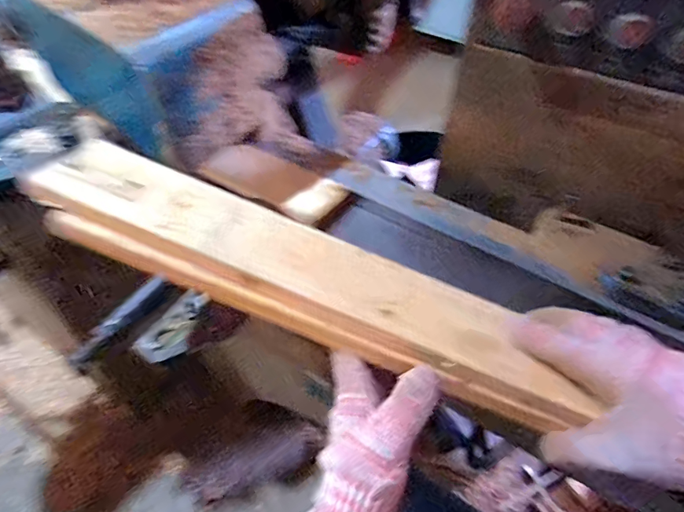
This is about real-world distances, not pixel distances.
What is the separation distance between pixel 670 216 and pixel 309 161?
47.2 centimetres

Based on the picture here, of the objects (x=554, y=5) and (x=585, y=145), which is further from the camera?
(x=585, y=145)

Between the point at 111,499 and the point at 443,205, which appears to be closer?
the point at 443,205

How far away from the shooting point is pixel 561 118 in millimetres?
547

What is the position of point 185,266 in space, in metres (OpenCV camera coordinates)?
(-0.127, 0.009, 0.365)

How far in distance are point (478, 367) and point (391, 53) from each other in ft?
6.125

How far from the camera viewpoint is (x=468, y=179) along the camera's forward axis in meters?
0.655

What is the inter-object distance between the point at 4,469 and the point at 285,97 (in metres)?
1.174

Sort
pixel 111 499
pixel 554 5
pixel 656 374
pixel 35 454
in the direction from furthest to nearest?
1. pixel 35 454
2. pixel 111 499
3. pixel 554 5
4. pixel 656 374

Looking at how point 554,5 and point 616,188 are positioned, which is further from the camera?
point 616,188

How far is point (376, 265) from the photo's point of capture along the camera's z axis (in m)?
0.398

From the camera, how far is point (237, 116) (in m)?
0.615

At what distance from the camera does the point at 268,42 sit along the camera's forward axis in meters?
0.709

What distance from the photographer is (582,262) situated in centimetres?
51.4

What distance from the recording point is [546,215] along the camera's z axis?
0.589 metres

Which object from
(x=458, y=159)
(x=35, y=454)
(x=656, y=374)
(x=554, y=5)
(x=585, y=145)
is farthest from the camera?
(x=35, y=454)

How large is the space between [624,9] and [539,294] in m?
0.304

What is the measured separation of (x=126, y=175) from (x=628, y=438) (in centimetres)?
44.3

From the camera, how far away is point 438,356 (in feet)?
1.143

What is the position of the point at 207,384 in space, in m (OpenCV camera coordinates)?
(-0.388, 0.370, 1.295)

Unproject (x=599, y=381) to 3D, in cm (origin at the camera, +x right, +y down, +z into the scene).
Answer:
(19.5, 9.5, 34.2)

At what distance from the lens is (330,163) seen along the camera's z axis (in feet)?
2.194

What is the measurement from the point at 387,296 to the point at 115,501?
111.5 centimetres
